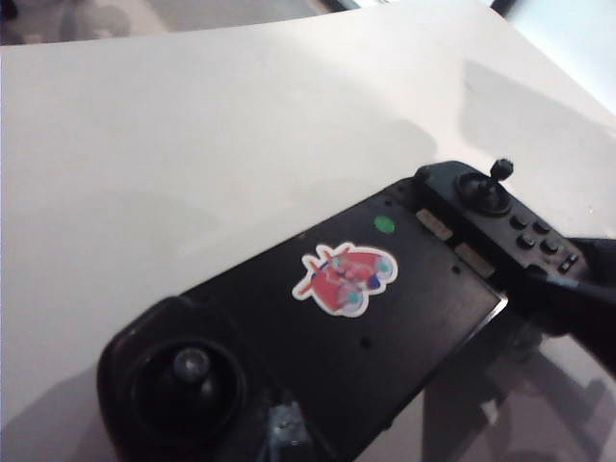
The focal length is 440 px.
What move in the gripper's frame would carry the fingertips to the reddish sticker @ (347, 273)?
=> right by 2.2 cm / down by 2.5 cm / forward by 8.8 cm
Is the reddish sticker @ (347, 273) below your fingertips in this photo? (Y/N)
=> N
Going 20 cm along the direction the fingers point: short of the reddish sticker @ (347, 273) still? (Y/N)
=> N
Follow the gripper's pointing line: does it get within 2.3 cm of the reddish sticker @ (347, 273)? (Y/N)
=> N
